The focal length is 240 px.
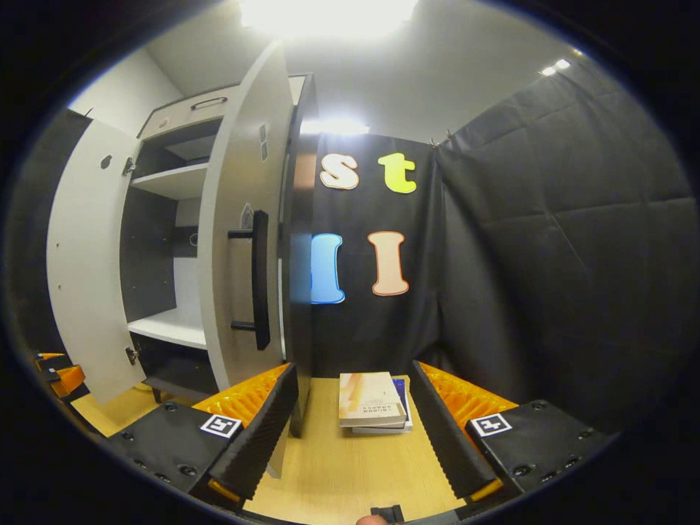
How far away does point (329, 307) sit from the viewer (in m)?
0.877

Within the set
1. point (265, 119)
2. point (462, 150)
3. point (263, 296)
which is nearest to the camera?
point (263, 296)

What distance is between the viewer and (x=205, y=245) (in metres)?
0.162

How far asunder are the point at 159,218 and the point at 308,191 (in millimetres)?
500

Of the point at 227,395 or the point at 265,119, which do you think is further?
the point at 265,119

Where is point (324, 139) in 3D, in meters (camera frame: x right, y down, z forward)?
(-0.123, -0.678, 0.978)

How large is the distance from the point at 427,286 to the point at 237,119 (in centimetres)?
99.8

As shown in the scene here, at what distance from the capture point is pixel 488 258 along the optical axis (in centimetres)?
74.5

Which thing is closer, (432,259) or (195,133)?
(195,133)

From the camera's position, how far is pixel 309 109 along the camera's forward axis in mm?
443

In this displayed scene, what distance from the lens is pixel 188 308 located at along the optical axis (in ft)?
2.131

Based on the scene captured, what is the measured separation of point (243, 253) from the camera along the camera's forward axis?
227 millimetres

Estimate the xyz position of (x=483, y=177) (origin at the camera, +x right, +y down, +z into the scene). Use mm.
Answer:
(524, -383, 747)

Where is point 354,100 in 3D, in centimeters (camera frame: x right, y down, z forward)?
(3.6, -157.8, 152.7)

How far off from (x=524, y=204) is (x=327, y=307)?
2.706 feet

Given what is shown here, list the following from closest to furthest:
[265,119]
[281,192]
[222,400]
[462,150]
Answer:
[222,400]
[265,119]
[281,192]
[462,150]

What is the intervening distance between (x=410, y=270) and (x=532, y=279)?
539 millimetres

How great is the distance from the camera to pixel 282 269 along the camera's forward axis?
0.387 m

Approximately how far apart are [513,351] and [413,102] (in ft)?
6.753

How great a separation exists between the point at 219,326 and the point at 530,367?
2.647 feet

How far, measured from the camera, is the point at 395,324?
0.957 metres

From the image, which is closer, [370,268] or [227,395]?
[227,395]

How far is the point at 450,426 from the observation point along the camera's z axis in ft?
0.214
